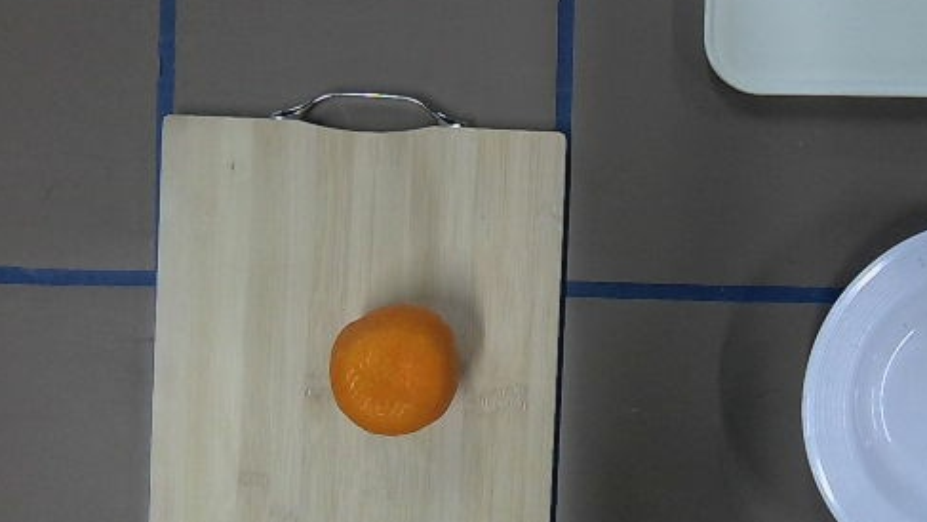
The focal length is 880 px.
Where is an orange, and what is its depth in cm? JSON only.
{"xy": [394, 364], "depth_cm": 46.9}
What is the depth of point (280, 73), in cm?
53.8
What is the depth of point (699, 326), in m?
0.546
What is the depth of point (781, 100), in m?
0.541
